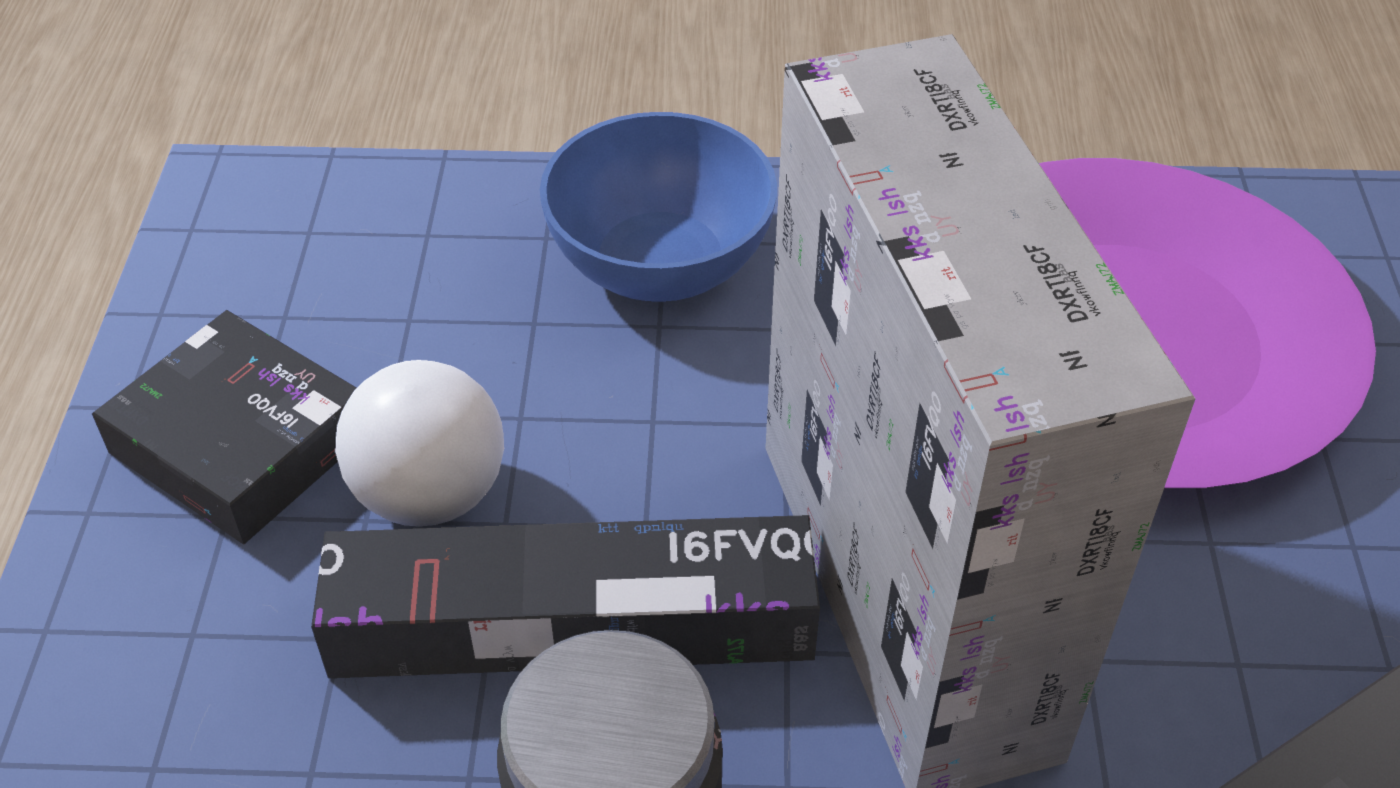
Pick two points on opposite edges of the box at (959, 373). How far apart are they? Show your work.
True size ≈ 23.2 cm
Opposite edges: (828, 56), (1091, 692)
Size in the image = √((1091 − 828)² + (692 − 56)²) = 688 px
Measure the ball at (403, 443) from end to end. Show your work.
True size ≈ 6.4 cm
Opposite edges: (336, 443), (503, 443)
Size in the image = 503 − 336 = 167 px
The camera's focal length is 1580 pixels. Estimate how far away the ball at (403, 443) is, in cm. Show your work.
Distance = focal length × true size ÷ size in the image = 1580 × 6.4 ÷ 167 = 60.6 cm
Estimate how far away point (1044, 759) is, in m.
0.571
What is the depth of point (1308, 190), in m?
0.791
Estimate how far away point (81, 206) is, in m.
1.992
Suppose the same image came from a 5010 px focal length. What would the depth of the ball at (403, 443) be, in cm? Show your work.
Distance = focal length × true size ÷ size in the image = 5010 × 6.4 ÷ 167 = 192.0 cm
